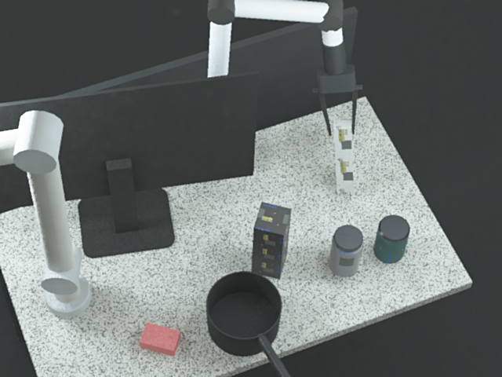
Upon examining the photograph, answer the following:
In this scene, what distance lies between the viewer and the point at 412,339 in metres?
3.686

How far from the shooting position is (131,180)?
103.19 inches

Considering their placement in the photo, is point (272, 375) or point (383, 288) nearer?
point (383, 288)

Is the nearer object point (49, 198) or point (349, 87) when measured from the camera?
point (49, 198)

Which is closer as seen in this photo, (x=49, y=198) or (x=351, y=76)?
(x=49, y=198)

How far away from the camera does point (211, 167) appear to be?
2685 millimetres

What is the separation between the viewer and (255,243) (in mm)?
2642

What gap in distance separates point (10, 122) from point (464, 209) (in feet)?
6.478

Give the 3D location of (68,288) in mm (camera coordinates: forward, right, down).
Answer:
(2582, -401, 220)

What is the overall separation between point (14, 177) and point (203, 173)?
1.405ft

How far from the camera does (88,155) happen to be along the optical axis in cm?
256.0

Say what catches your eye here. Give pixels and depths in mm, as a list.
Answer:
- box (271,239): 2613 mm
- block (160,339): 2629 mm

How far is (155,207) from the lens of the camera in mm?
2842

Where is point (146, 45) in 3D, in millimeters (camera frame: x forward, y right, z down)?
(4307, -384, -526)

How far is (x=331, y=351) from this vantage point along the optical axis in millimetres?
3657

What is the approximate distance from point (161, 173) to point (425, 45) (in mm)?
1937

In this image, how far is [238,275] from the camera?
2663 millimetres

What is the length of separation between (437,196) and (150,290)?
5.033ft
